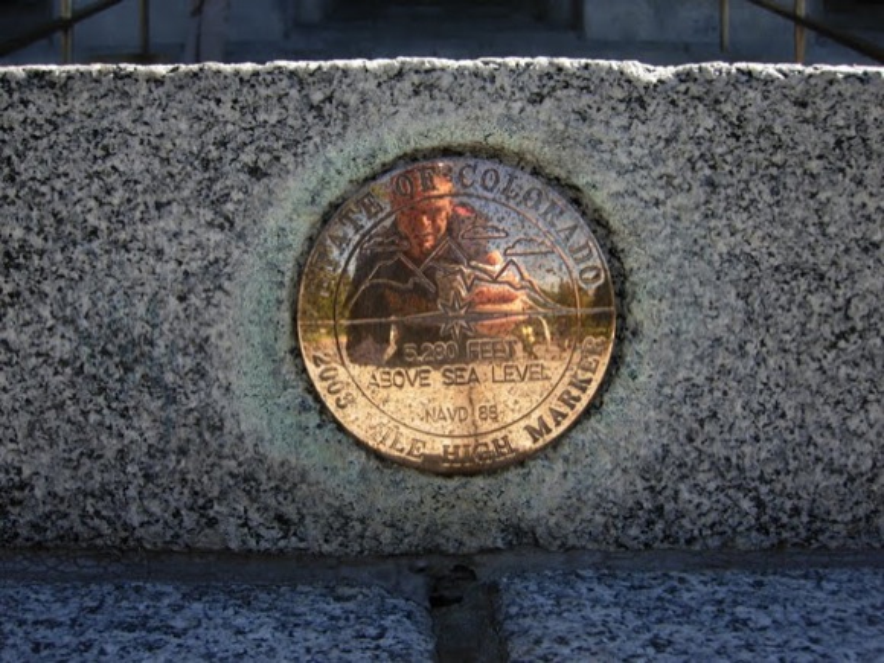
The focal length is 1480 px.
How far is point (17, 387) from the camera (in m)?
0.420
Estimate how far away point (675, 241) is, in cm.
42.2
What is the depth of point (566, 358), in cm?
42.2
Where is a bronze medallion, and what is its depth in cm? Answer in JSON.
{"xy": [456, 314], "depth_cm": 41.9}
